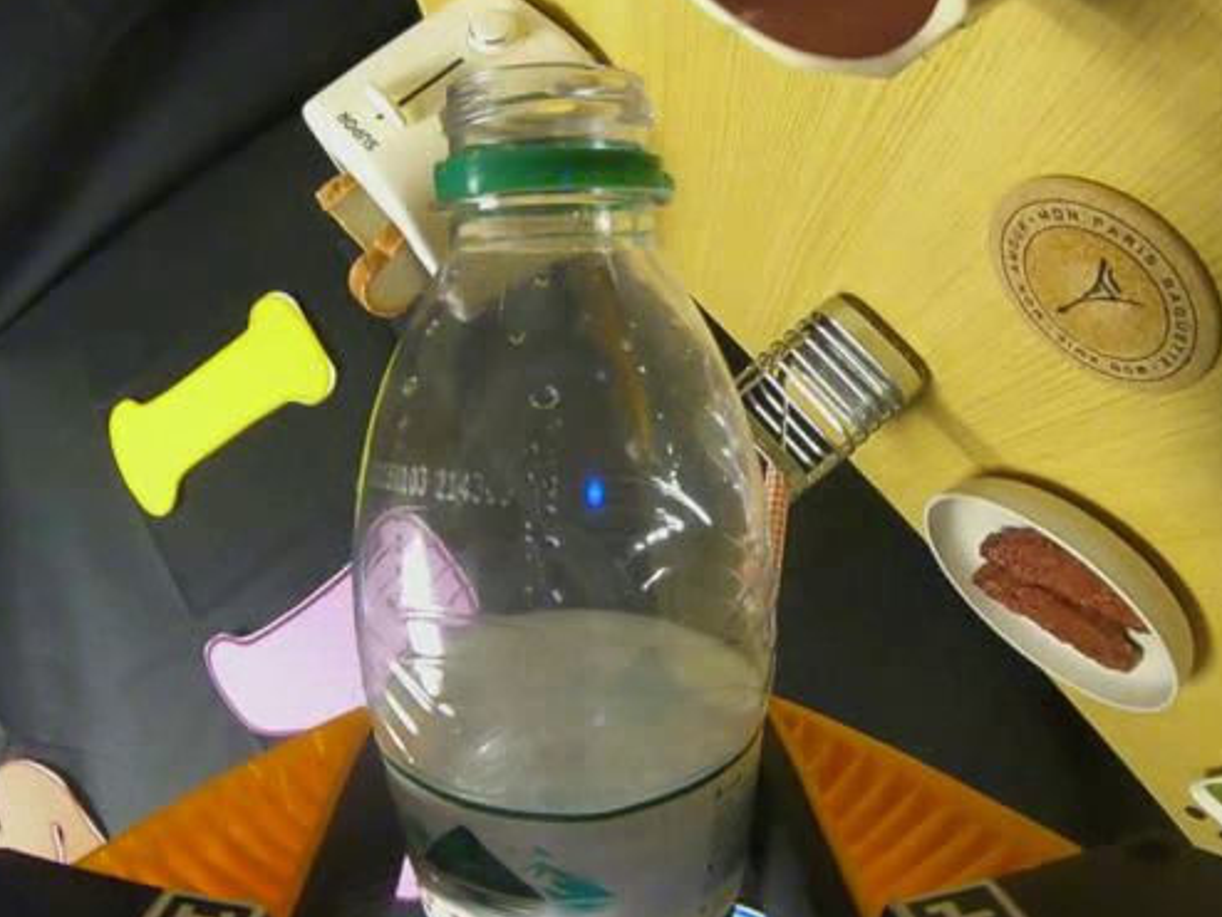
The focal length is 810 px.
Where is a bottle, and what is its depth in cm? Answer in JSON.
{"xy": [558, 489], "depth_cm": 9.5}
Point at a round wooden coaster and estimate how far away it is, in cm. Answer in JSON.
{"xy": [1099, 271], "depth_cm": 24.8}
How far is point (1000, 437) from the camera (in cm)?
39.5
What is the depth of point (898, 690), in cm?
56.0
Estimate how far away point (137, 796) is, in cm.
64.9
